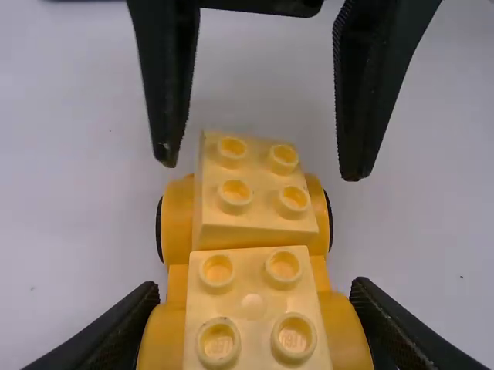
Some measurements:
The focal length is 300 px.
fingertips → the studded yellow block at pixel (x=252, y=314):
2.6 cm
